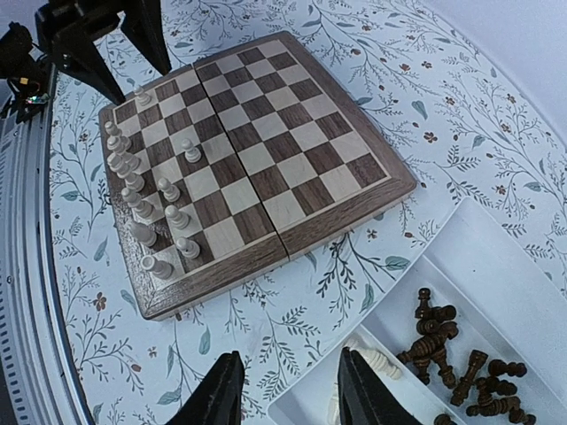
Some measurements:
Would the gripper still be short of the white tray seen at (x=496, y=247) after advancing 9cm in the direction it points? Yes
Where is the white tray seen at (x=496, y=247) left-right relative to the gripper fingers, and how far? Roughly is fine. 22cm to the right or so.
